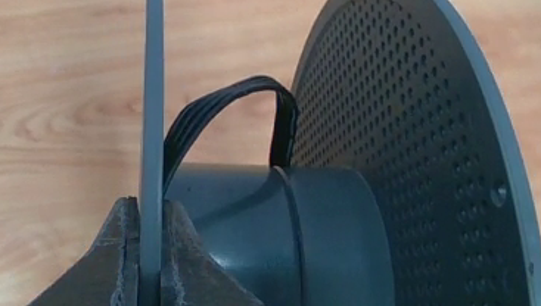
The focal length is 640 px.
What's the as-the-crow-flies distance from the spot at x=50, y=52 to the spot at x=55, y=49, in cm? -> Estimated: 0.4cm.
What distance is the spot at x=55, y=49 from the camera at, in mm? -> About 409mm from the camera.
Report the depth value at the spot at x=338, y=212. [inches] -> 6.9in from the camera.
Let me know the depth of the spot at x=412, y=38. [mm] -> Estimated at 159mm.
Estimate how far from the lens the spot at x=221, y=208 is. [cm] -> I'd say 17.4cm.
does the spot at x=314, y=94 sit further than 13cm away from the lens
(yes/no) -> yes
